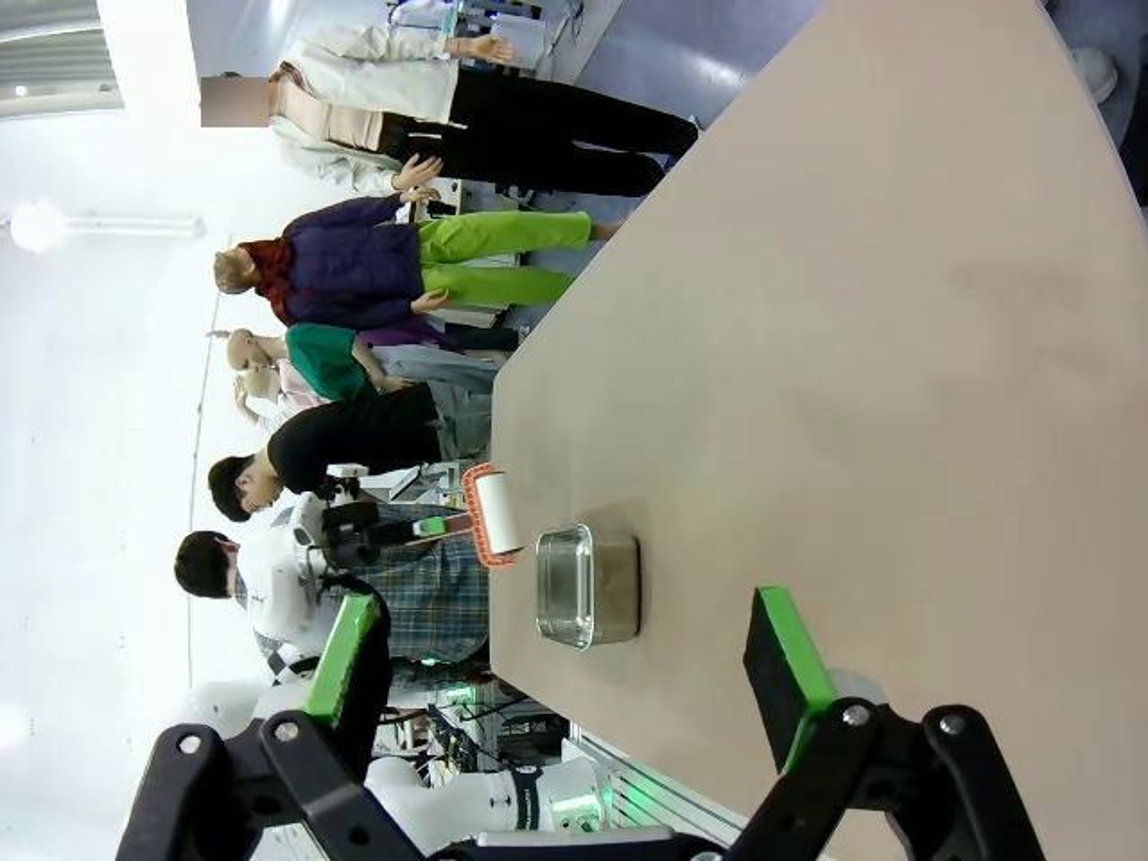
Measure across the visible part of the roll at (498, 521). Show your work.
Real size: about 9.9 cm
Opposite edges: (487, 476), (506, 553)
Size in the image = sqrt((506 - 487)^2 + (553 - 476)^2) = 79 px
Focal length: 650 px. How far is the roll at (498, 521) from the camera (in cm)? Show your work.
Depth = focal length * real size / size in the image = 650 * 9.9 / 79 = 81.5 cm
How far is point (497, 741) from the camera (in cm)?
197.1
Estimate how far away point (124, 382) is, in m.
4.258
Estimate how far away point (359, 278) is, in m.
2.518
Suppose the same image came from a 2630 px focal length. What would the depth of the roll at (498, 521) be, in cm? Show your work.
Depth = focal length * real size / size in the image = 2630 * 9.9 / 79 = 329.6 cm
